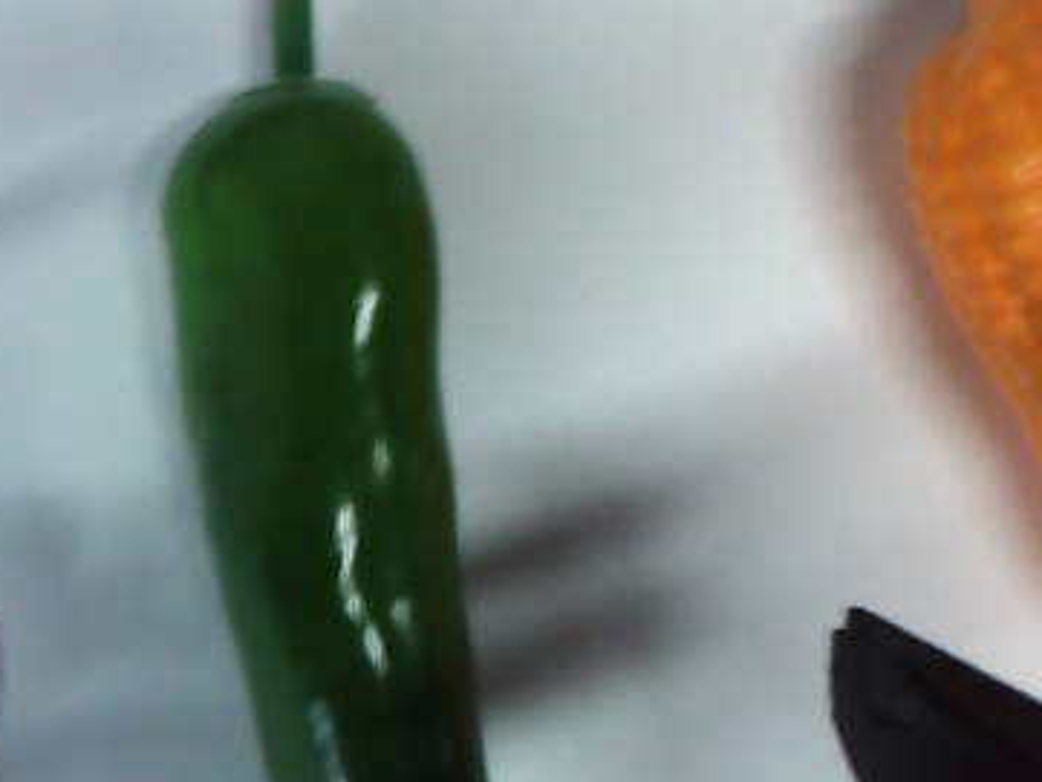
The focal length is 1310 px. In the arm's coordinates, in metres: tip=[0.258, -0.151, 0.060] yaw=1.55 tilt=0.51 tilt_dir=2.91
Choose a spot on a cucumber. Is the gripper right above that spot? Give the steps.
Cucumber: at (342, 538)
Spot straight below the gripper: (404, 652)
Error right in the image ~ -0.007 m
Error up in the image ~ 0.012 m
Image right, in the arm's axes = (cos(yaw), sin(yaw)) = (cos(1.55), sin(1.55)) = (0.021, 1.000)
Image up, in the arm's axes = (-sin(yaw), cos(yaw)) = (-1.000, 0.021)
Move = error right * image right + error up * image up = -0.007 * (0.021, 1.000) + 0.012 * (-1.000, 0.021) = (-0.012, -0.007) m
Goal = tip + move = (0.258, -0.151) + (-0.012, -0.007) = (0.246, -0.158) m
Distance to move = sqrt((-0.012)**2 + (-0.007)**2) = 0.014 m
Lined up (within 0.02 m)? 0.014 < 0.02, so yes
